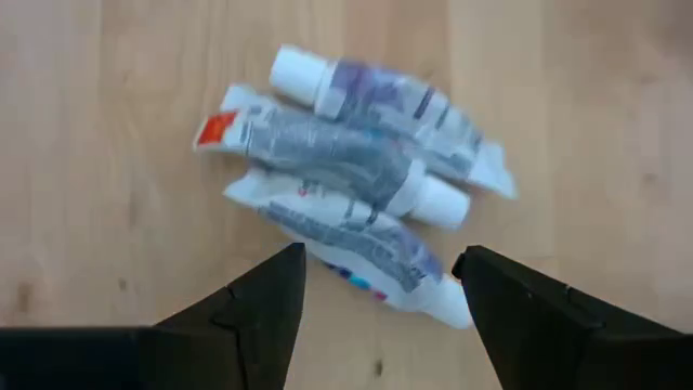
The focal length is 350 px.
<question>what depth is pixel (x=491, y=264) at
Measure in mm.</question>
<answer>87 mm.</answer>
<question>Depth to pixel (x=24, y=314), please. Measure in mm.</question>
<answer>118 mm.</answer>
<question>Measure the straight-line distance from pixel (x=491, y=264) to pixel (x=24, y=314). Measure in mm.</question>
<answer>151 mm.</answer>
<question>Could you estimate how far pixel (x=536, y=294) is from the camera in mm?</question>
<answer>70 mm.</answer>
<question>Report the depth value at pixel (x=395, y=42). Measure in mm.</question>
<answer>149 mm.</answer>
